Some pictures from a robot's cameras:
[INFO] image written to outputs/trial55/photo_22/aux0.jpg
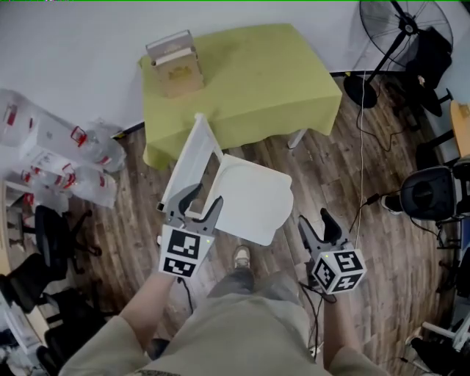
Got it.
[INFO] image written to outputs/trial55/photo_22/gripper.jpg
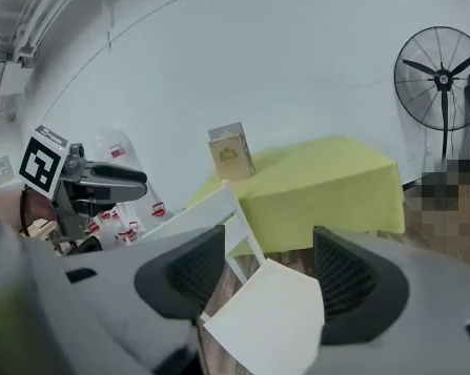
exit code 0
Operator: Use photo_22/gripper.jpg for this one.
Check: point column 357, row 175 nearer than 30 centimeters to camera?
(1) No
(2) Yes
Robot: (1)
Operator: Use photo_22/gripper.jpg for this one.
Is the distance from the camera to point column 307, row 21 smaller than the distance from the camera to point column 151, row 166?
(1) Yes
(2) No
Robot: (1)
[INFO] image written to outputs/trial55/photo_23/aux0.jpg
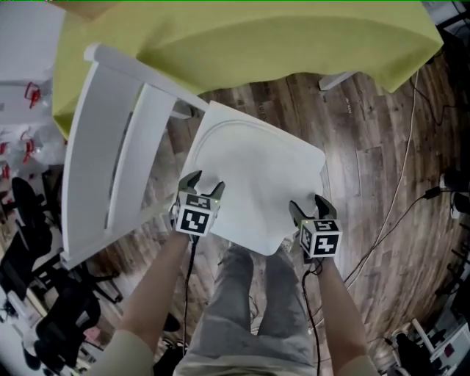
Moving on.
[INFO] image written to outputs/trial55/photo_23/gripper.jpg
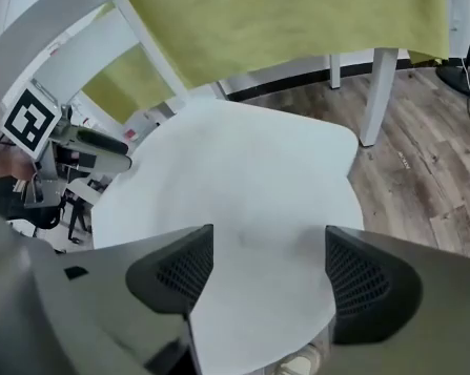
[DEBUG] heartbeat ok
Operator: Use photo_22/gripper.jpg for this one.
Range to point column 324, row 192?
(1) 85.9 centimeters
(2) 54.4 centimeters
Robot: (2)
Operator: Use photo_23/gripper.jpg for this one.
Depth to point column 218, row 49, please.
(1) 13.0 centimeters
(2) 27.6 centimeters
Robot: (2)
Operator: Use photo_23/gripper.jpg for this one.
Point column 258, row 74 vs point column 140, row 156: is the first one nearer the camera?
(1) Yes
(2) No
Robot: (2)
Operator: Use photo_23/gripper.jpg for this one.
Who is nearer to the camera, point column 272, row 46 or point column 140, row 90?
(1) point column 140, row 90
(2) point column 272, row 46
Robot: (2)
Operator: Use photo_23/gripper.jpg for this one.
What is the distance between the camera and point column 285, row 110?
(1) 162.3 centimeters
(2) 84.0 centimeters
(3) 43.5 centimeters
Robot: (2)
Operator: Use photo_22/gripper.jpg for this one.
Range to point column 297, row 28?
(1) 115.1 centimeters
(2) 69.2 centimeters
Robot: (2)
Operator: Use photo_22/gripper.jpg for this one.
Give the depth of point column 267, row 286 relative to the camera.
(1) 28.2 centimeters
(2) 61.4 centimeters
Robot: (2)
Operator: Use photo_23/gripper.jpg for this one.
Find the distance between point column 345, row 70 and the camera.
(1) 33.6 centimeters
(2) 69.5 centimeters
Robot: (2)
